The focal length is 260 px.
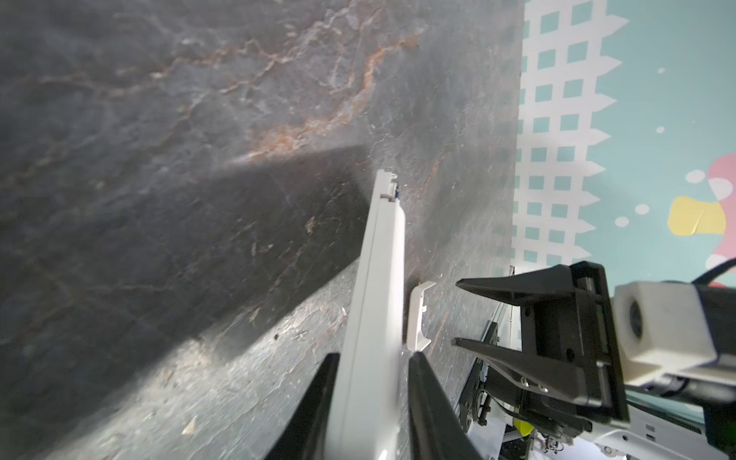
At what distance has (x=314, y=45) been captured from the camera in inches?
4.92

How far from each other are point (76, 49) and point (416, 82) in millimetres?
186

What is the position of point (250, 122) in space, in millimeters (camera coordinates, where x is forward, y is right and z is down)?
(105, -50, -38)

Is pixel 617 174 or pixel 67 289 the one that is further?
pixel 617 174

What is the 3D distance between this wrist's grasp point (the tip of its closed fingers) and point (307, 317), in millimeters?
56

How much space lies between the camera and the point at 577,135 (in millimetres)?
533

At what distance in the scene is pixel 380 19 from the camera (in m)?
0.162

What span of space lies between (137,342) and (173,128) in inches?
2.60

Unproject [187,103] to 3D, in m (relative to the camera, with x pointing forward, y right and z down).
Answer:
(0.087, -0.063, -0.038)

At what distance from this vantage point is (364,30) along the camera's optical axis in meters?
0.151

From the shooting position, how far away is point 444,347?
0.317 m

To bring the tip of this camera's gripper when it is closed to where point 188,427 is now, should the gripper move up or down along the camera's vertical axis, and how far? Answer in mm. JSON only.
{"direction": "down", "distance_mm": 22}

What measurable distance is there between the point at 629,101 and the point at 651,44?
0.272 feet

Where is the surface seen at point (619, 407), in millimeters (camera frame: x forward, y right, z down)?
(167, 161, 113)

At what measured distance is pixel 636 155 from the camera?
490 millimetres

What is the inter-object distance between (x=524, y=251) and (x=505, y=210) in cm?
19.6

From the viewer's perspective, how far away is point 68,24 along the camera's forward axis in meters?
0.066

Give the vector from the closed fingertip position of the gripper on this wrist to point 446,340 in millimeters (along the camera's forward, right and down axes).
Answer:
(226, 92, 86)

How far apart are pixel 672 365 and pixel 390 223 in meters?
0.146

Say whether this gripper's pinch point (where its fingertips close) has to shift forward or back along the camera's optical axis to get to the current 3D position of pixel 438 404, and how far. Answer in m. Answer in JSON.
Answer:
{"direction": "back", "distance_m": 0.025}

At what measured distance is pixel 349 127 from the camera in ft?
0.490

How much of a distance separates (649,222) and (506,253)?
262 millimetres

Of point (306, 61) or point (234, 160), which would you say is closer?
point (234, 160)

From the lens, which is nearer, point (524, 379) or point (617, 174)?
point (524, 379)

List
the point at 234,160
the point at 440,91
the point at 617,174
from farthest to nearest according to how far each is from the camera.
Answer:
the point at 617,174, the point at 440,91, the point at 234,160

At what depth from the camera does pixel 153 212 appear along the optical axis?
8.3 centimetres

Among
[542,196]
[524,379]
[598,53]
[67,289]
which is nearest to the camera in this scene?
[67,289]
